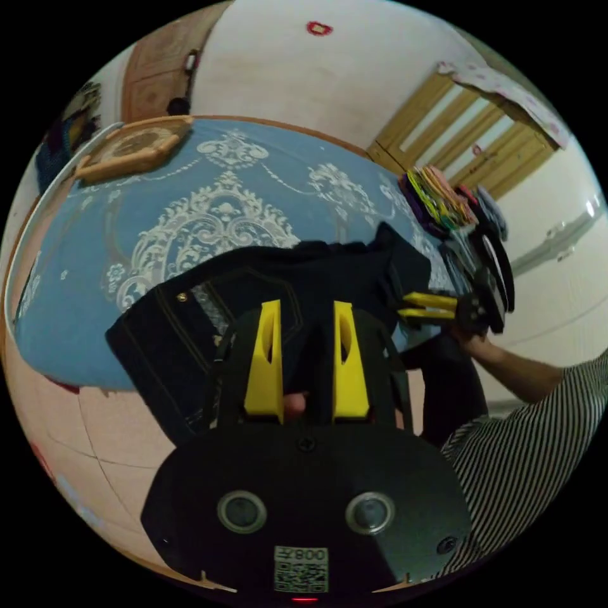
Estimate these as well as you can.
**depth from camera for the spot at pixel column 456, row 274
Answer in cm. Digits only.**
78.5

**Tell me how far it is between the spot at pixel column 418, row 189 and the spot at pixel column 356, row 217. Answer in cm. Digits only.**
67.2

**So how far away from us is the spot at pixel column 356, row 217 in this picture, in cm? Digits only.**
61.4

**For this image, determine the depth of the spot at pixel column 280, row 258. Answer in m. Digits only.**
0.387

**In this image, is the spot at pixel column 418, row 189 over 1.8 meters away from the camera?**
no

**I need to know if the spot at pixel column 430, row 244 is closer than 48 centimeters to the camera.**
no

